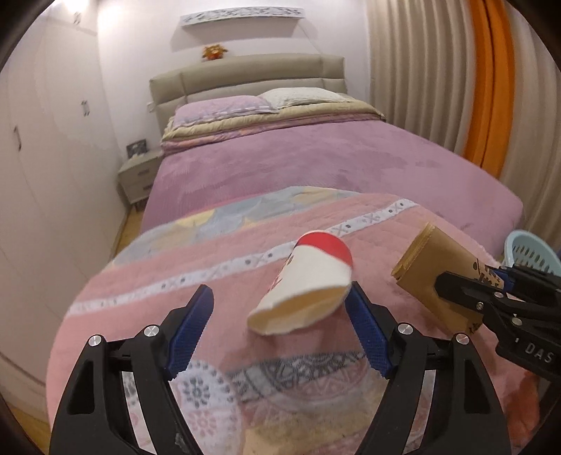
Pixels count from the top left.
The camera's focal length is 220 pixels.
What's the camera's distance to the crushed paper cup seen at <305, 285>?
Answer:
roughly 4.5 in
What's the camera's distance to pixel <115, 120>?
Answer:
roughly 54.9 in
What's the camera's distance to pixel <102, 223>?
Answer:
roughly 45.7 in
What's the camera's distance to pixel <211, 357>?
Answer:
roughly 5.8 in
What's the camera's distance to pixel <270, 258>?
Answer:
roughly 8.6 in
What's the camera's distance to pixel <430, 121>?
Answer:
roughly 57.1 in
Please report the distance between the lens and pixel <256, 73>.
Answer:
roughly 59.9 in
Depth to pixel <360, 212>, please.
Answer:
roughly 10.0 in
